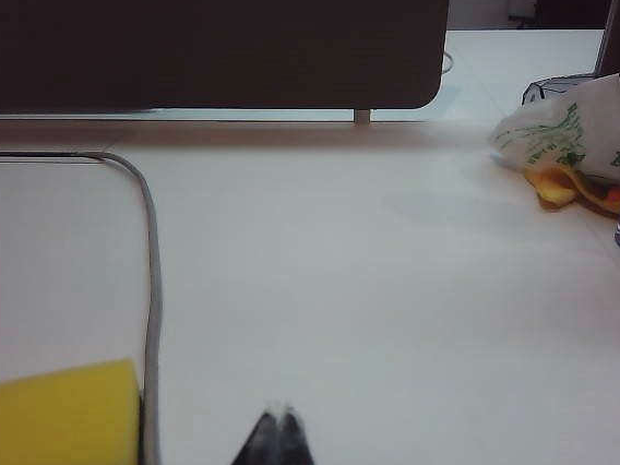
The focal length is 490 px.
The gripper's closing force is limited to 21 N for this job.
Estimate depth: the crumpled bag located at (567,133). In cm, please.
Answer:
45.3 cm
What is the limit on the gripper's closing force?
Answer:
21 N
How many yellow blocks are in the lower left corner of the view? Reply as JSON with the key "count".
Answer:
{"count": 1}
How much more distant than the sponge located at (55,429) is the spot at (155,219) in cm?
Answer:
23.7 cm
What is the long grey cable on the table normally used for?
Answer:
Carrying power or data
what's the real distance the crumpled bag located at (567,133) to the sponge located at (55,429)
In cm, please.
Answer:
45.5 cm
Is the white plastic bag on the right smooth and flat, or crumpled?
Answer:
The white plastic bag is crumpled.
